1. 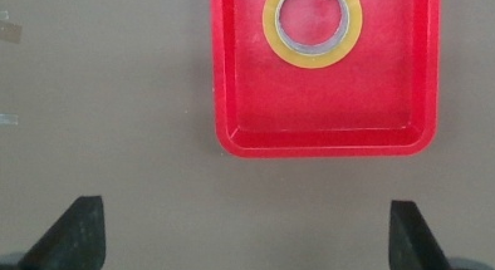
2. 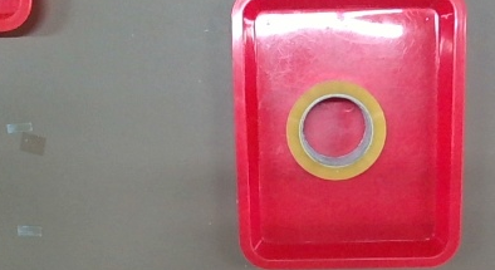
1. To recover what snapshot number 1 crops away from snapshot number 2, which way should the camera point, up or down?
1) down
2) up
2
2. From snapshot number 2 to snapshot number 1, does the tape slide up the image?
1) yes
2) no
1
